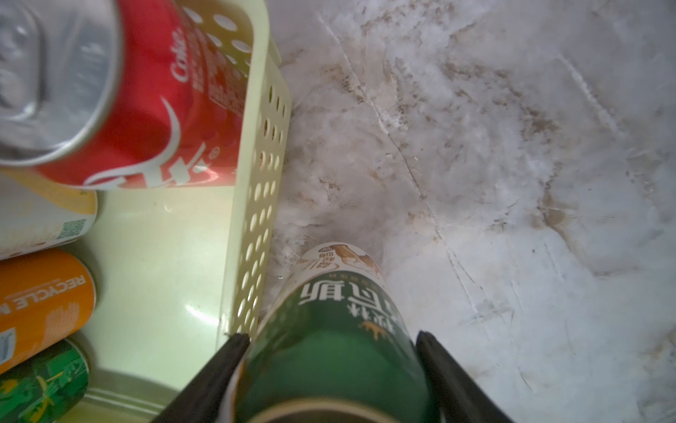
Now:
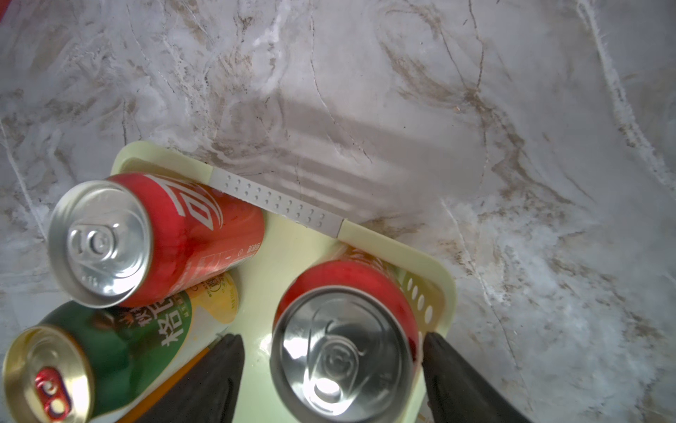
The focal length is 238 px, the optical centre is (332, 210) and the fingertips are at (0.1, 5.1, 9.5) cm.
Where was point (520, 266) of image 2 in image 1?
[413, 79]
